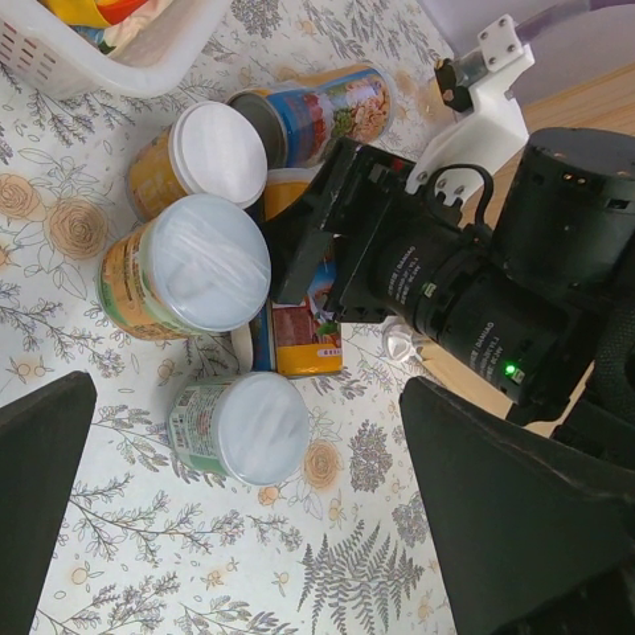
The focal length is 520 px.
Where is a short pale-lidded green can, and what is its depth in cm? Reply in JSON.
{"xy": [238, 426], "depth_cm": 29.6}
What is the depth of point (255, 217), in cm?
35.3
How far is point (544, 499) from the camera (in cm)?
7.7
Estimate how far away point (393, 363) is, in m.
0.488
